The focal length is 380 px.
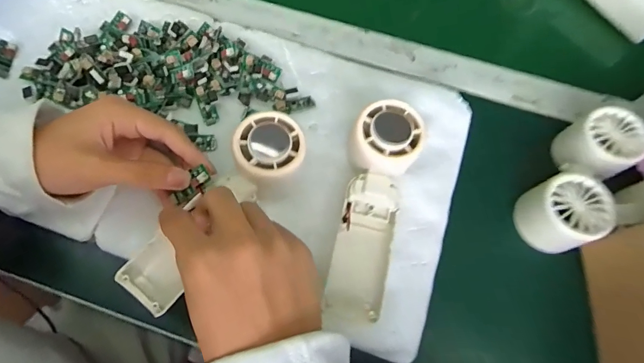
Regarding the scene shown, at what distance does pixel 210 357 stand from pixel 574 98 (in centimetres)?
40.1

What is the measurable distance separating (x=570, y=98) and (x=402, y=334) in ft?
0.942

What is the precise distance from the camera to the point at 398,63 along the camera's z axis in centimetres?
40.2

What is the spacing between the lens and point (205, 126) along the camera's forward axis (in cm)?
34.5

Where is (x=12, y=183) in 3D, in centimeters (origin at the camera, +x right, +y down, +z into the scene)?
(-21.1, 0.1, 25.4)

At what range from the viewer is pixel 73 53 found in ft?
1.121

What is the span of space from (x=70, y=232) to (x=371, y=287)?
0.243 meters

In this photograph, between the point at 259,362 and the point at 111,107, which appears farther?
the point at 111,107

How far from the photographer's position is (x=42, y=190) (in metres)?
0.262

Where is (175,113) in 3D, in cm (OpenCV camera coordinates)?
(-13.5, -6.3, 34.8)

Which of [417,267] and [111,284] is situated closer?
[417,267]

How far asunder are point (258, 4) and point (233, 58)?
98mm

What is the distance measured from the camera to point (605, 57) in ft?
1.493

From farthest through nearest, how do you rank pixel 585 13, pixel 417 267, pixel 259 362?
pixel 585 13
pixel 417 267
pixel 259 362

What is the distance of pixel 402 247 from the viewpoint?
0.323 meters

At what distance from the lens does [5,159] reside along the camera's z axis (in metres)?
0.249

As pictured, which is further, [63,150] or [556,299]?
[556,299]

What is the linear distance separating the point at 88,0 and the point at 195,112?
0.183 metres

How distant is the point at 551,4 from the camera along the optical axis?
0.474 meters

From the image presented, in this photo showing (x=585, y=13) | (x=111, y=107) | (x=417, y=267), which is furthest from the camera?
(x=585, y=13)

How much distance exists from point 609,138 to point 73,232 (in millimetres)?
447

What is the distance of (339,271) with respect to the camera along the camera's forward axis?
290 mm

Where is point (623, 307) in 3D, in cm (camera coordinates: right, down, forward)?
(22.2, 9.3, 29.4)
